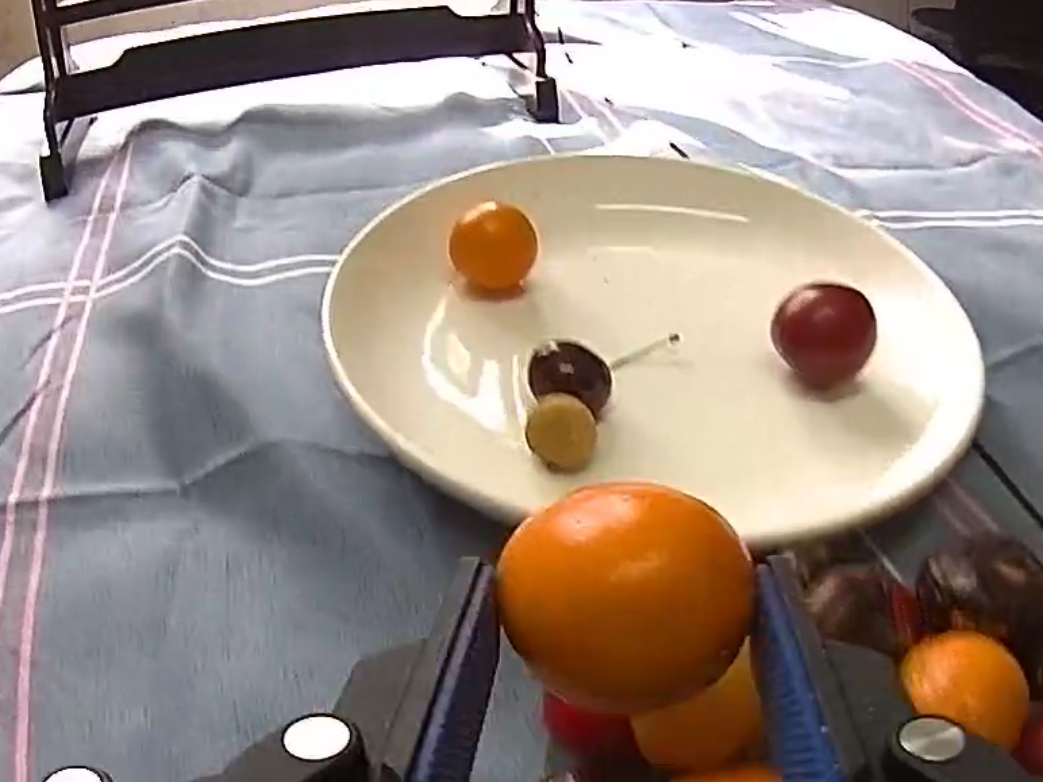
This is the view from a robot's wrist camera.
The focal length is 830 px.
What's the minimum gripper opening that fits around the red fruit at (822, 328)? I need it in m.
Something like 0.041 m.
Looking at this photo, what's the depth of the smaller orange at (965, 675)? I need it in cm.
About 16.5 cm.
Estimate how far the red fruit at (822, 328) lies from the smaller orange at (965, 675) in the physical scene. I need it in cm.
~16.5 cm
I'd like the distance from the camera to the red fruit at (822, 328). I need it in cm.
Its depth is about 30.7 cm.
